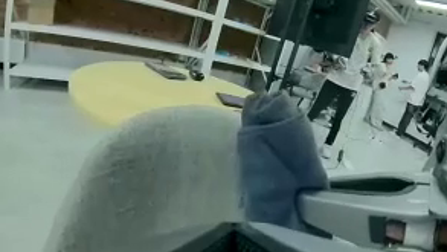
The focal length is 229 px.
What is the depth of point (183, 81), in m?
0.69
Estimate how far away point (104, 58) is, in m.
2.49
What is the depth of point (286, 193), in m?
0.17
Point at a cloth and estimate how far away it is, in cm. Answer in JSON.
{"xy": [275, 159], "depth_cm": 16.9}
